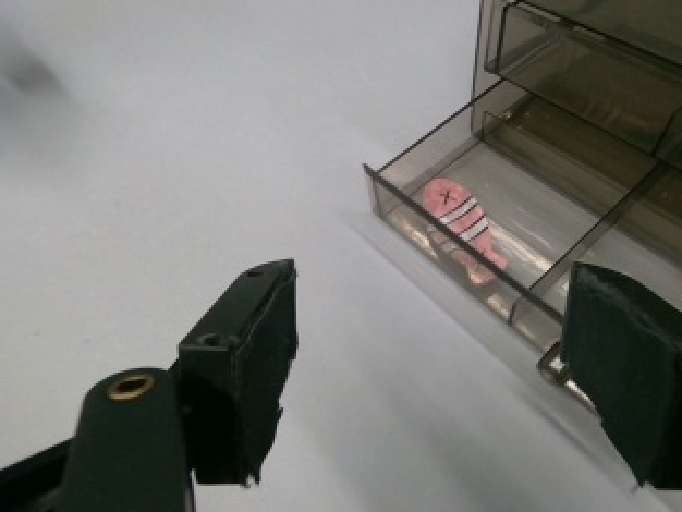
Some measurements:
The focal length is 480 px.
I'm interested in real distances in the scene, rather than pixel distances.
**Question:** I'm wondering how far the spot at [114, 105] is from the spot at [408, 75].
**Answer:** About 17.3 centimetres.

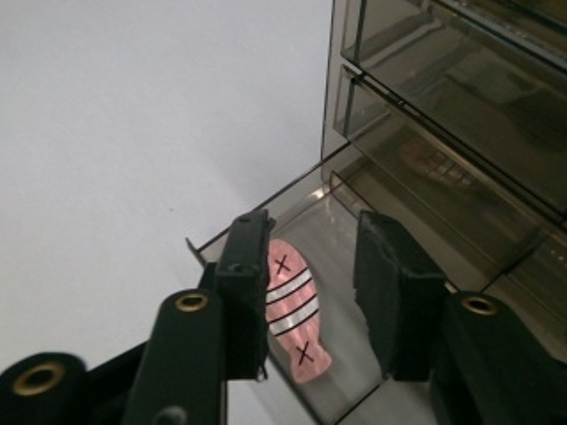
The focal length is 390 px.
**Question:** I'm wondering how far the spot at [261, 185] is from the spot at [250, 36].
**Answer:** About 11.2 centimetres.

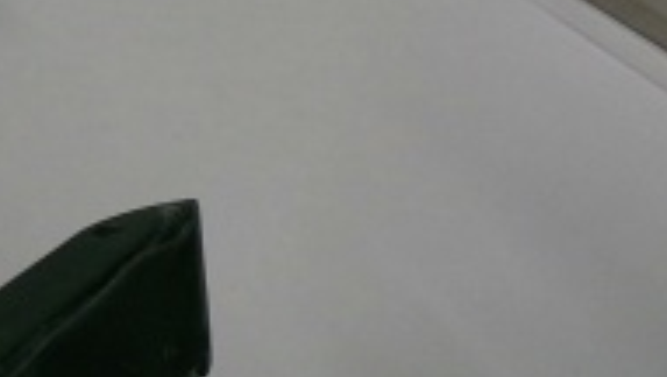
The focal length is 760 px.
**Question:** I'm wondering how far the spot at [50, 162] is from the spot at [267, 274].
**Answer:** About 8.2 centimetres.

